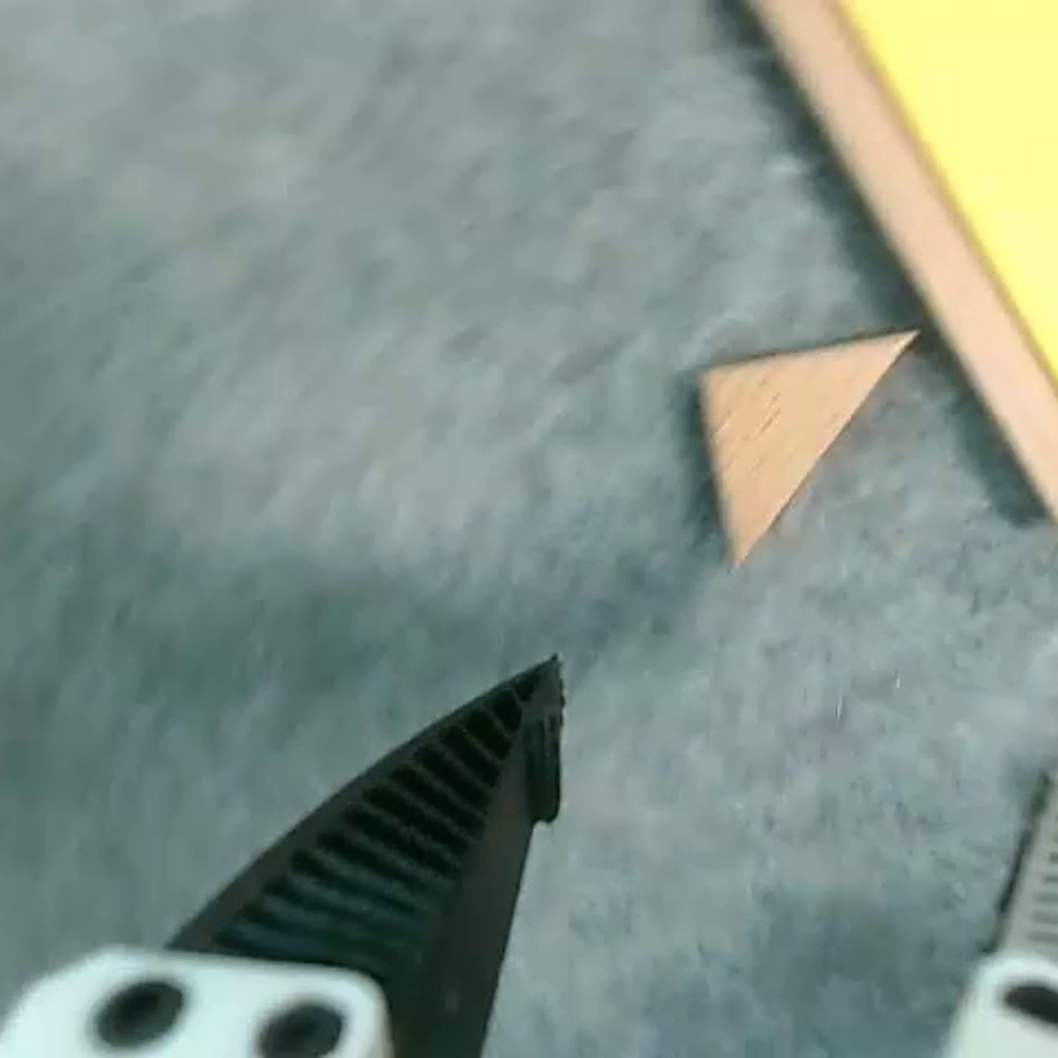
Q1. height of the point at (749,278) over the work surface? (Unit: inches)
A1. Approximately 0.0 inches.

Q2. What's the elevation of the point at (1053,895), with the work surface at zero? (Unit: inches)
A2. Approximately 3.7 inches.

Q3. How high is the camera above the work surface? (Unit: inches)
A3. Approximately 6.8 inches.

